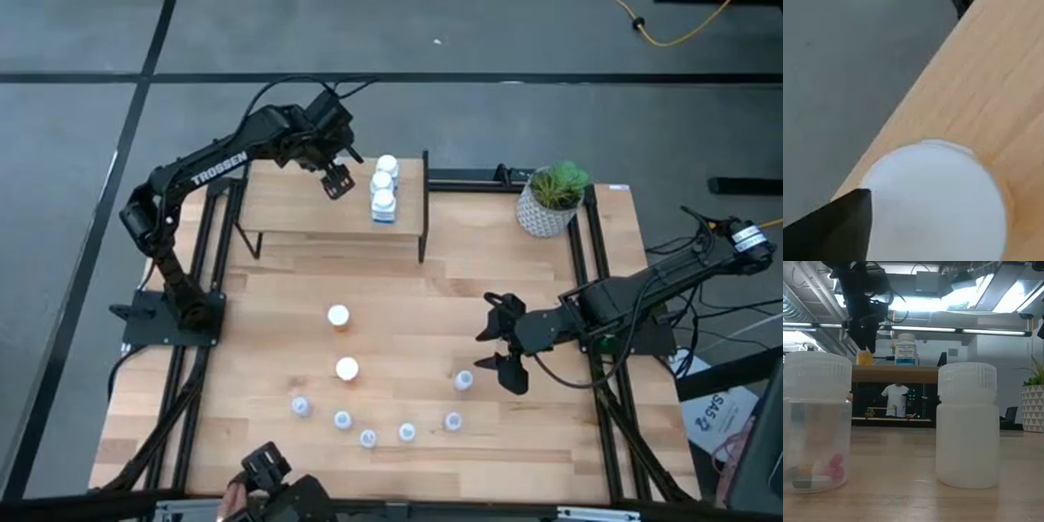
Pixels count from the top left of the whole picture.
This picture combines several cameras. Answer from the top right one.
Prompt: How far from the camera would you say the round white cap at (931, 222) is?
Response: Maybe 10.7 centimeters.

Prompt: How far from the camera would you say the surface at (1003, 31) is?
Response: Maybe 16.9 centimeters.

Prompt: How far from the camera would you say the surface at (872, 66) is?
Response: Maybe 119.8 centimeters.

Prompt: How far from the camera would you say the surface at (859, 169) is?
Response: Maybe 18.5 centimeters.

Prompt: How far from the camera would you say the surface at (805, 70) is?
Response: Maybe 127.2 centimeters.

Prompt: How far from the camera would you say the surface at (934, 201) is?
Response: Maybe 10.7 centimeters.

